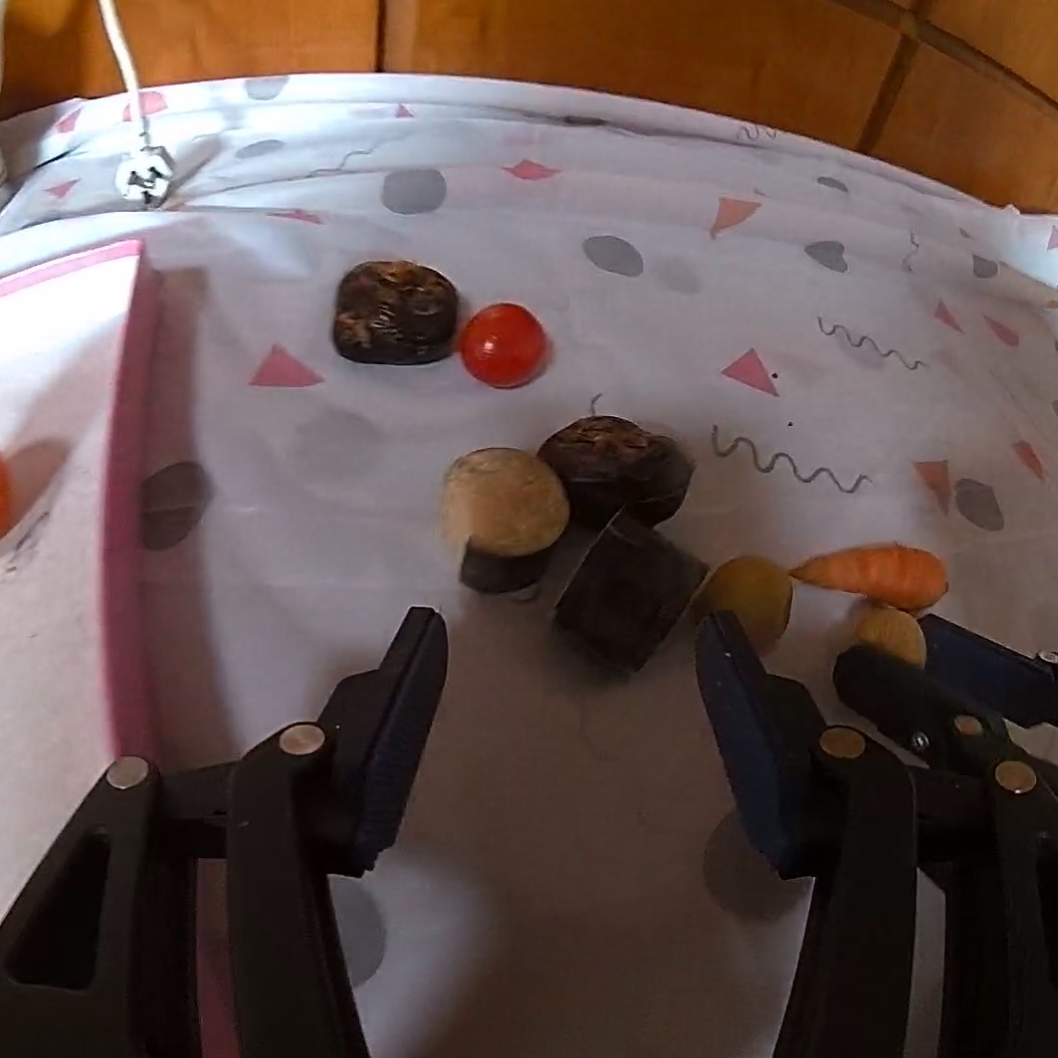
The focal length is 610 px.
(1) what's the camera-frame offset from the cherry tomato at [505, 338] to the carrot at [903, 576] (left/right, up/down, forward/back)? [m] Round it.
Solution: right: 0.13 meters, down: 0.08 meters, back: 0.03 meters
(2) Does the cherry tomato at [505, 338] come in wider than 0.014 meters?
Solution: yes
